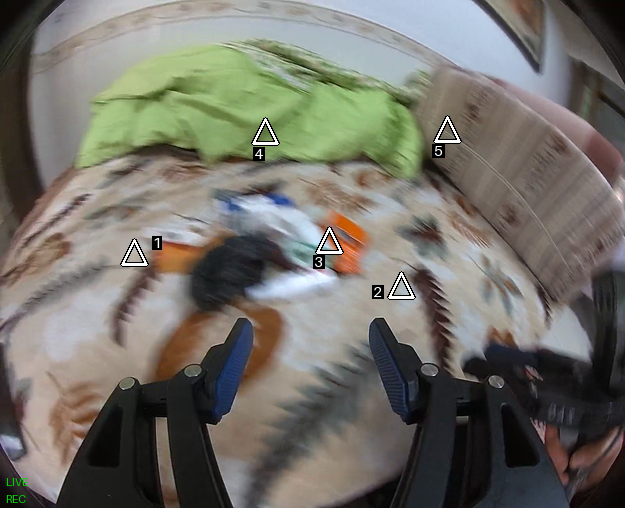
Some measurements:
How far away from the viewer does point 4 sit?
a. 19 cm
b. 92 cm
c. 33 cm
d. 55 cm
d
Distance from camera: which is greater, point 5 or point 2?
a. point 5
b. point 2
a
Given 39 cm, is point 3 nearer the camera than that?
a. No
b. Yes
b
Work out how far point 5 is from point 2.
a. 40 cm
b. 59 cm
b
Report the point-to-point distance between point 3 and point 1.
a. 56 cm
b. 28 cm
b
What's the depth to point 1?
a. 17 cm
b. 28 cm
b
